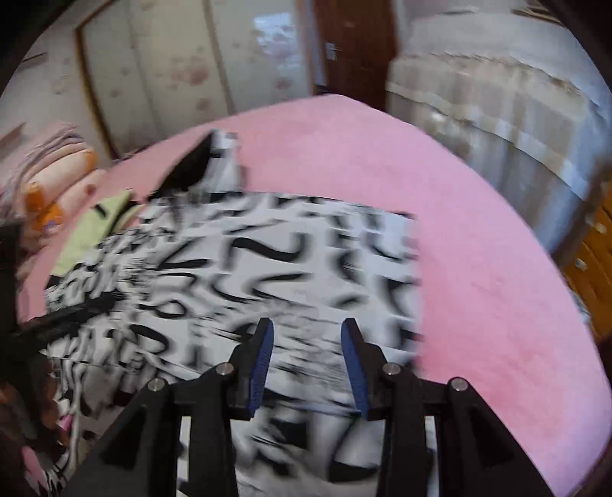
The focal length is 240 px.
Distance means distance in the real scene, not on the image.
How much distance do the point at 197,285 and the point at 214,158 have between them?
0.815 feet

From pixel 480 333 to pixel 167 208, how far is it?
0.482 meters

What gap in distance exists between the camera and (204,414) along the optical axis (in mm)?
53

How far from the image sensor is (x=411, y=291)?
0.200 metres

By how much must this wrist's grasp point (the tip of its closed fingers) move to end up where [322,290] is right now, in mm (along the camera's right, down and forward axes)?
(14, -9, 101)

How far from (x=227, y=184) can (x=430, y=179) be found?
0.345m

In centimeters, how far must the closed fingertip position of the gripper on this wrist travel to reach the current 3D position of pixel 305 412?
8.5

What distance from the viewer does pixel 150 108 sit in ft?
4.537

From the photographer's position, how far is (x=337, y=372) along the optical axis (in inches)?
6.77

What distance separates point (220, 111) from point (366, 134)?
1.697 m

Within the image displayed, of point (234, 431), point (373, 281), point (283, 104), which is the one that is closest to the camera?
point (234, 431)

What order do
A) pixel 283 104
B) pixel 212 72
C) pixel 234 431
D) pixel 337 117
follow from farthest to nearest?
pixel 212 72 > pixel 283 104 > pixel 337 117 > pixel 234 431

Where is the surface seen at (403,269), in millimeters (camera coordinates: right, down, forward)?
(96, 6, 220)

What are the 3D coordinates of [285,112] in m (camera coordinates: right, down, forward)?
(-0.095, -0.654, 0.865)

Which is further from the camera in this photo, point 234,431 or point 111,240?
point 111,240

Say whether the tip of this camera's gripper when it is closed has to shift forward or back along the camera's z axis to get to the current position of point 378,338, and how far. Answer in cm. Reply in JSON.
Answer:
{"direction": "forward", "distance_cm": 4.7}

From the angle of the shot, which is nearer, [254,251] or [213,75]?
[254,251]

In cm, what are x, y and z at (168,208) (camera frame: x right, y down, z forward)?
(-24.5, -9.6, 35.2)

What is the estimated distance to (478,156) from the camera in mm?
706

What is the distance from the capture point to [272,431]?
0.481ft

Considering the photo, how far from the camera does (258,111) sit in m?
1.033

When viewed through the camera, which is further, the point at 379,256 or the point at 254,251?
the point at 254,251

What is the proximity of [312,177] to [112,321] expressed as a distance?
1.310 ft

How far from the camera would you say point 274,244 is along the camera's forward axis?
11.34 inches

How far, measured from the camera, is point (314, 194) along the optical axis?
36.0 cm

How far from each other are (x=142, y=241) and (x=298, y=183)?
0.302m

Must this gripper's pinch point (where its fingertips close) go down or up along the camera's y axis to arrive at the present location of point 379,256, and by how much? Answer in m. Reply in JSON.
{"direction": "up", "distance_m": 0.043}
